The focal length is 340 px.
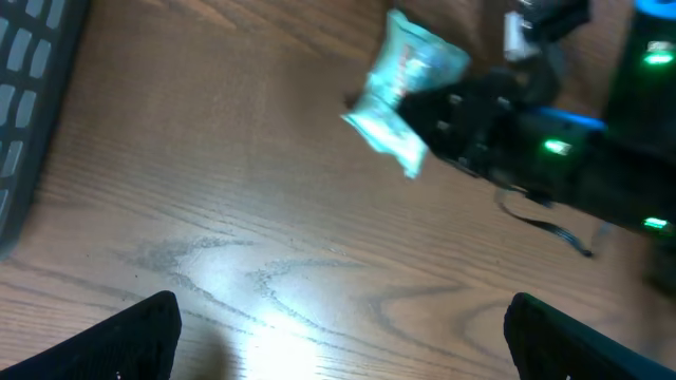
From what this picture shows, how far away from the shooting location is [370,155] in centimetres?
33.0

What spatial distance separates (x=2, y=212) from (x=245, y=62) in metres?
0.219

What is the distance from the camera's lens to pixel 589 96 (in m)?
0.359

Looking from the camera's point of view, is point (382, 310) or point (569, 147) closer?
point (569, 147)

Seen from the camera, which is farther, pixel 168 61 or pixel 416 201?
pixel 416 201

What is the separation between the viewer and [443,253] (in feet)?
1.156

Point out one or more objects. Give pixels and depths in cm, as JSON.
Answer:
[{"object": "pack", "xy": [407, 90], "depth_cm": 28.6}]

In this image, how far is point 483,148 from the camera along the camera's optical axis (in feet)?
0.746

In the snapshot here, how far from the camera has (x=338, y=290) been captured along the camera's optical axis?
33.9 cm

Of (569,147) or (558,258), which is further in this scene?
(558,258)

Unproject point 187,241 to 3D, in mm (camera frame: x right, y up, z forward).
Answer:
(-140, -46, 313)

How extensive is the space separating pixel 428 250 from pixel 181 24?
311 millimetres

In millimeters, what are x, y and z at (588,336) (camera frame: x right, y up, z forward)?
(50, -29, 68)

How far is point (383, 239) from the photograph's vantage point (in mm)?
341

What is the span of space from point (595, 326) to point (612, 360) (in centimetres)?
42.9

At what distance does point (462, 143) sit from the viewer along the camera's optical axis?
233mm

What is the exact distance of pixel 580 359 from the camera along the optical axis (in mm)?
67

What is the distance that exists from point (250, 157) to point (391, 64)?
148 millimetres
